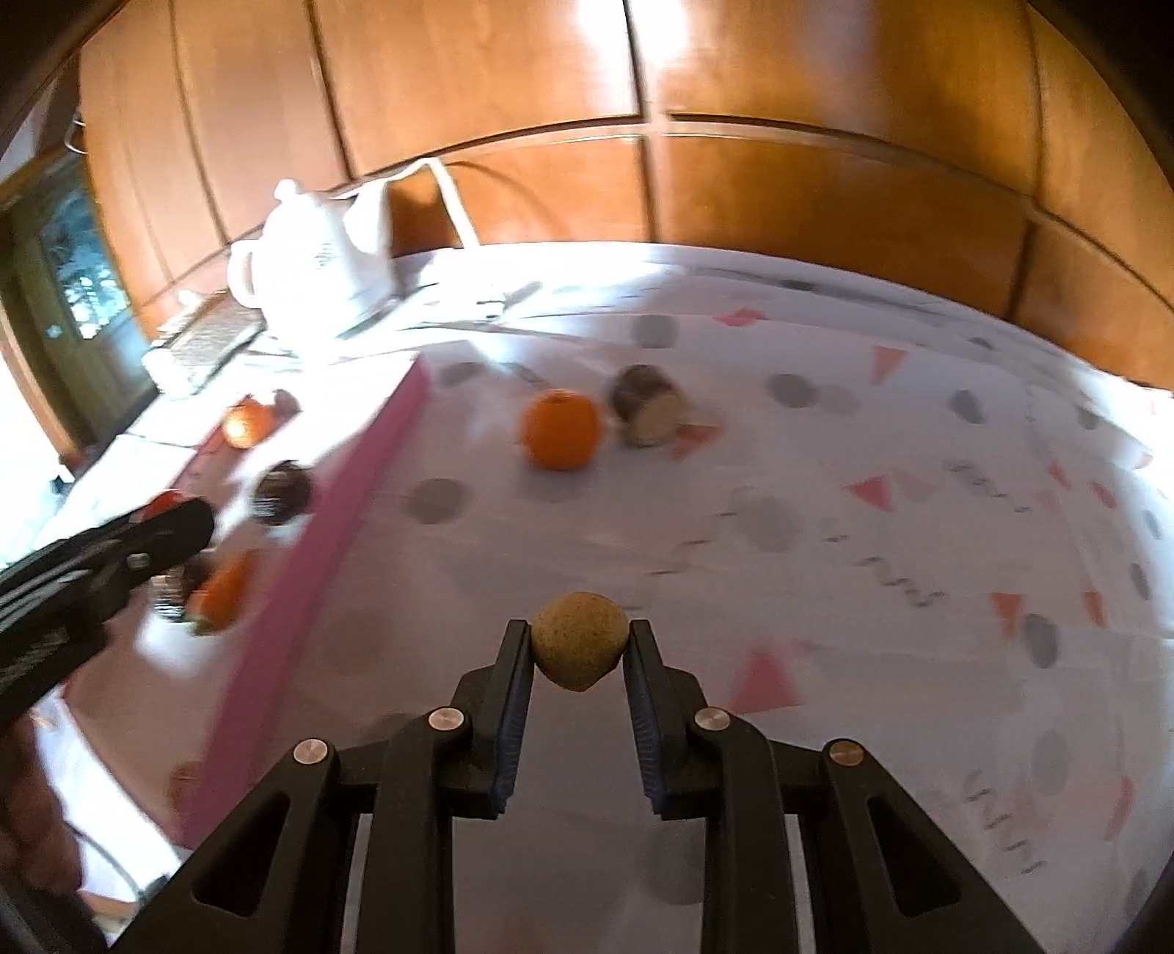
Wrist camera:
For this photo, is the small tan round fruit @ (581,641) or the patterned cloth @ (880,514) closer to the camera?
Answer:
small tan round fruit
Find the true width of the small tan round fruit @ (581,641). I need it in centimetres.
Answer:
2.6
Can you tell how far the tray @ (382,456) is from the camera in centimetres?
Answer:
23.3
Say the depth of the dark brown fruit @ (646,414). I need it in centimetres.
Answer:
21.0
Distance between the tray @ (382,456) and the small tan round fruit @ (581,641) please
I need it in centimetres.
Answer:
17.6
